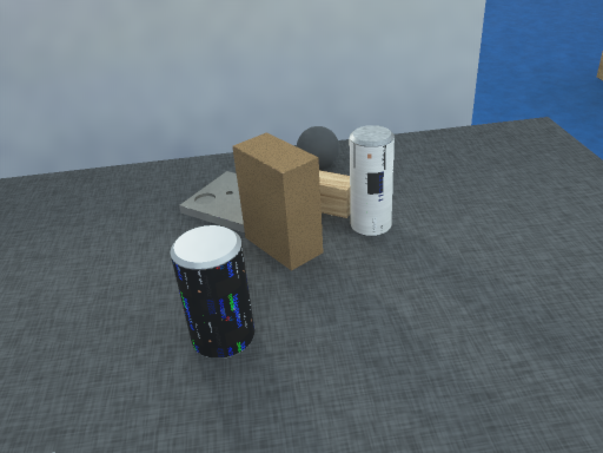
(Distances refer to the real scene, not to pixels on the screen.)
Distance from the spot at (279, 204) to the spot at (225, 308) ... 15.3 cm
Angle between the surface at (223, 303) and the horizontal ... 90 deg
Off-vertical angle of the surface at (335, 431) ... 90 deg
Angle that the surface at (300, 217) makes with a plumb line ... 0 deg
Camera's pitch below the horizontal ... 34 deg
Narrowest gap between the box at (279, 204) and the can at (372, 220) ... 5.7 cm
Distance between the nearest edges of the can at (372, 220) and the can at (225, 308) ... 19.8 cm
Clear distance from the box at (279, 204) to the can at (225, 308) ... 9.3 cm
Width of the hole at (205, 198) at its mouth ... 3.1 cm
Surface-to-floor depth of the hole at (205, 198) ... 0.5 cm
